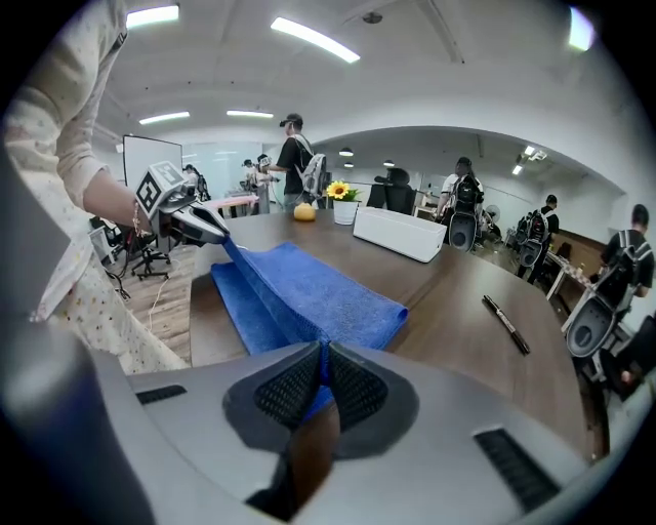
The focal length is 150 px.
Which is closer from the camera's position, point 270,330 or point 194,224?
point 270,330

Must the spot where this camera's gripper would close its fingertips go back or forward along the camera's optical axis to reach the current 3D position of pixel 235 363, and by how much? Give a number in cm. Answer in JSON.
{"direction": "back", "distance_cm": 4.1}

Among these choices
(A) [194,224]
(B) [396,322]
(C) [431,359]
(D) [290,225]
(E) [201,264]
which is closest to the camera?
(C) [431,359]

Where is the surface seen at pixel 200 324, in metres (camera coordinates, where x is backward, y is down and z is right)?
(-0.163, 0.075, -0.166)

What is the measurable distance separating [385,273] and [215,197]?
5417 mm

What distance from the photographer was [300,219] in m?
0.681

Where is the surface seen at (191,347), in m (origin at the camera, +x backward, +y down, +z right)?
(-0.133, 0.093, -0.158)

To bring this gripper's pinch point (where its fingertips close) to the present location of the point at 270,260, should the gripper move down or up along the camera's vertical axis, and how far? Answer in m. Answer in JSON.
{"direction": "up", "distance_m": 0.065}

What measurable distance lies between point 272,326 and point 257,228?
1.595 ft

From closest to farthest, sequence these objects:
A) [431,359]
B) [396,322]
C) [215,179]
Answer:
[431,359] → [396,322] → [215,179]

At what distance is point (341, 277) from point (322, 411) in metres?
0.190

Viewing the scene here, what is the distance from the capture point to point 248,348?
0.146 meters

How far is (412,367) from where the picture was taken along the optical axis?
65mm

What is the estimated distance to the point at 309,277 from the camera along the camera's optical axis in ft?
0.837

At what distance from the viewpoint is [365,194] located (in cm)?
295.9

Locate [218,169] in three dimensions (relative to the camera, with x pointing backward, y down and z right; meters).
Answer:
(-3.620, -2.911, -3.247)

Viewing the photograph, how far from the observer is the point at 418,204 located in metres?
2.511

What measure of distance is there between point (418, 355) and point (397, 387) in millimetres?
135

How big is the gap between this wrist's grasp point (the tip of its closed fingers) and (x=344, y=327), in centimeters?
6.7

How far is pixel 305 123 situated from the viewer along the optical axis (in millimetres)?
3555

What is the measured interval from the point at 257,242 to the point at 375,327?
382 mm

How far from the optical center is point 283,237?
18.36 inches

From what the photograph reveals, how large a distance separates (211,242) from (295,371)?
26.8 cm

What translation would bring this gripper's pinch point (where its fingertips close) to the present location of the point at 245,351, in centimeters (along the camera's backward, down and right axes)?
(-3.9, 3.9, -8.3)

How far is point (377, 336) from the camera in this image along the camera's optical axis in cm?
16.1

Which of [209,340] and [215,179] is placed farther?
[215,179]
